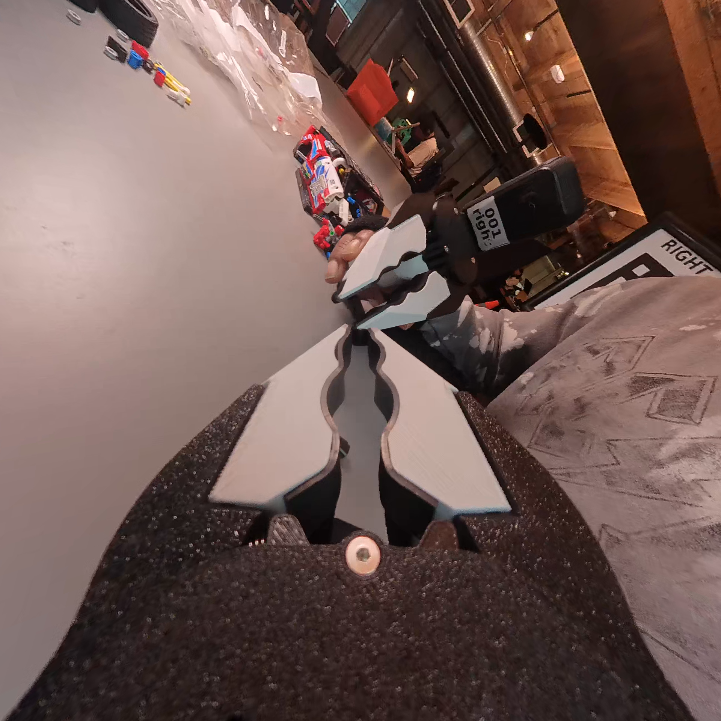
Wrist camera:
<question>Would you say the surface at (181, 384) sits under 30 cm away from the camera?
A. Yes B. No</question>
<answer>A.</answer>
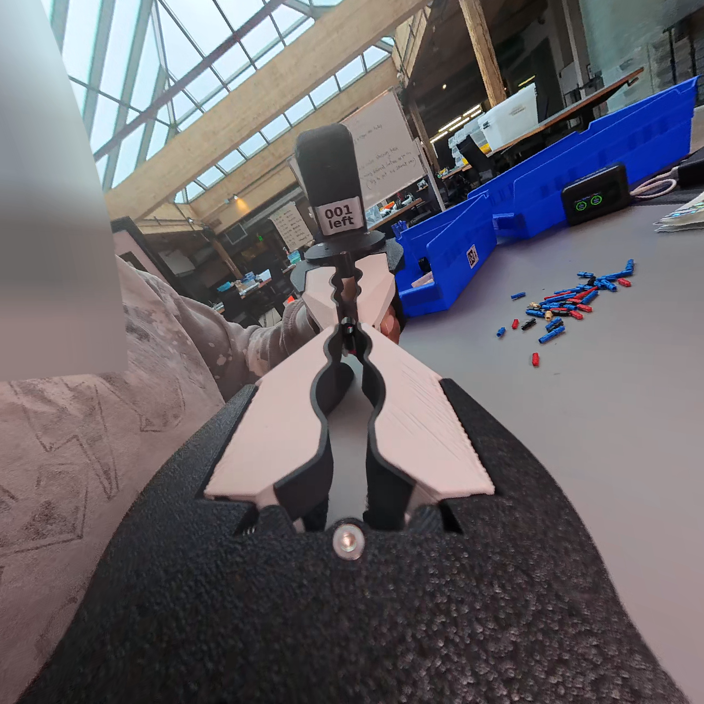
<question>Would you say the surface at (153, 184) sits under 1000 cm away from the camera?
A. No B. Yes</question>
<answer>B.</answer>
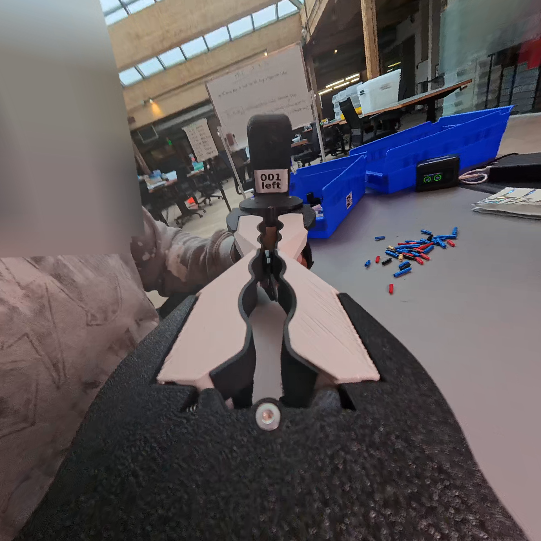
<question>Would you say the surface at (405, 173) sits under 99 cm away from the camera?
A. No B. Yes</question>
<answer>B.</answer>
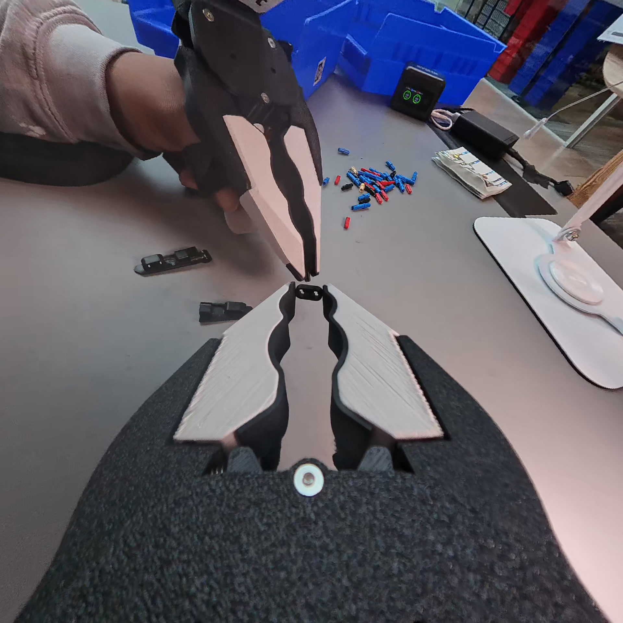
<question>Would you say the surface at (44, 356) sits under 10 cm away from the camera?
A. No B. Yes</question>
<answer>A.</answer>
